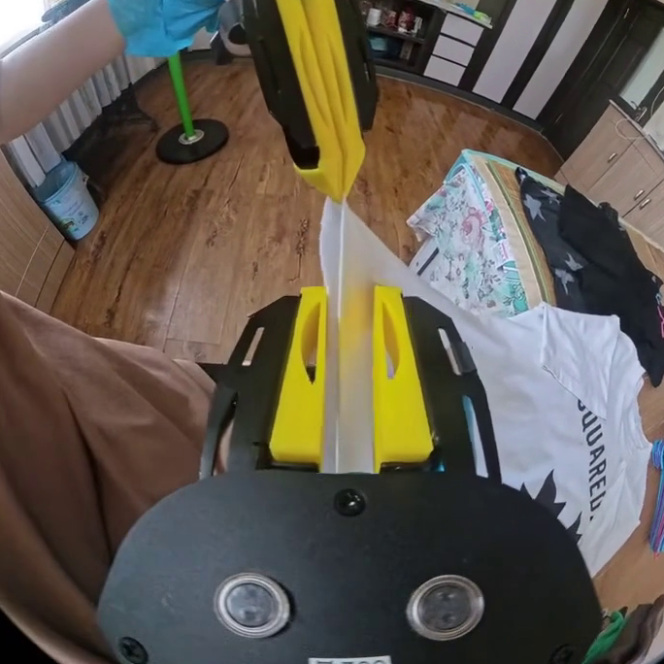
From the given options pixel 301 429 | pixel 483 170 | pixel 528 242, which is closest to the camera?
pixel 301 429

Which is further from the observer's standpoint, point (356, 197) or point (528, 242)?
point (356, 197)

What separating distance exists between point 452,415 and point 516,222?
0.553 meters

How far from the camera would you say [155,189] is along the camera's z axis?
0.984m

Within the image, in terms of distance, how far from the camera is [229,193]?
101.9 centimetres

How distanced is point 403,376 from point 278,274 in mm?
906

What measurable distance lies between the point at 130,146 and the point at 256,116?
76.2 centimetres

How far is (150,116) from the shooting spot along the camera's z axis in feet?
3.771

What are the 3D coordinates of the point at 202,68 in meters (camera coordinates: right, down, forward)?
(-1.134, -2.083, 1.408)

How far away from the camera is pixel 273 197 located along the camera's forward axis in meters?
1.036

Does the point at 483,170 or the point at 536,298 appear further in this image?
the point at 483,170

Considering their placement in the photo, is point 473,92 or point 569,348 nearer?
point 569,348

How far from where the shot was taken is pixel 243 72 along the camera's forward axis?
56.01 inches

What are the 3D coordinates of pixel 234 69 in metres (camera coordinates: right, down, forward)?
(-0.834, -2.022, 1.433)

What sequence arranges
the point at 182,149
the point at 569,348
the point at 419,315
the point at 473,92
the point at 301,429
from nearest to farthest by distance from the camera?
the point at 301,429 < the point at 419,315 < the point at 569,348 < the point at 182,149 < the point at 473,92

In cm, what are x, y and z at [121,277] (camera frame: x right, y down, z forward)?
(-80.0, -17.7, 84.8)

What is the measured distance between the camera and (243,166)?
1.079 meters

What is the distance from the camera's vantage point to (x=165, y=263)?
0.889 metres

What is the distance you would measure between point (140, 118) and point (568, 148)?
3505mm

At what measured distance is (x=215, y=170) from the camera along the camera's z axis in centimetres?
105.2

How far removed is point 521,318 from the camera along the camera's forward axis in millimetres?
375

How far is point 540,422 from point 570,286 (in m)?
0.288

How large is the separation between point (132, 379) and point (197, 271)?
0.851 m
